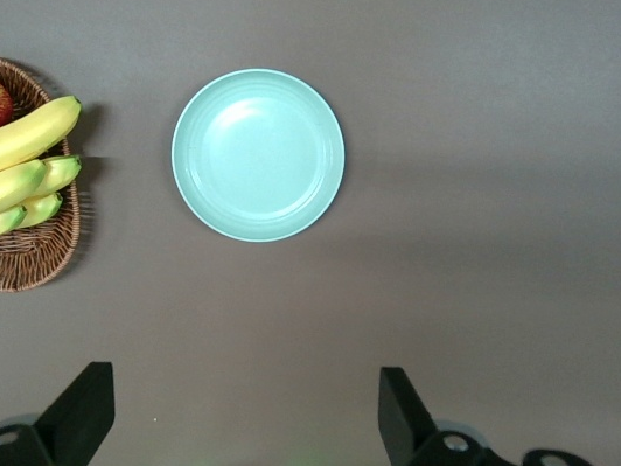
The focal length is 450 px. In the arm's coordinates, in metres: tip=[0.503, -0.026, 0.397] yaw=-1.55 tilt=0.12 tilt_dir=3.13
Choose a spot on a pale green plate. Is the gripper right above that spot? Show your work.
Pale green plate: pixel (259, 155)
Going straight down, the gripper lands at: (268, 204)
Error right in the image: about -0.009 m
Error up in the image: about 0.060 m
Image right, in the arm's axes = (cos(yaw), sin(yaw)) = (cos(-1.55), sin(-1.55)) = (0.021, -1.000)
Image up, in the arm's axes = (-sin(yaw), cos(yaw)) = (1.000, 0.021)
Move = error right * image right + error up * image up = -0.009 * (0.021, -1.000) + 0.060 * (1.000, 0.021) = (0.060, 0.010) m
New position = tip + move = (0.503, -0.026) + (0.060, 0.010) = (0.563, -0.016) m
Length of the move = sqrt(0.060^2 + 0.010^2) = 0.061 m
Lined up (within 0.02 m)? 0.061 >= 0.02, so no
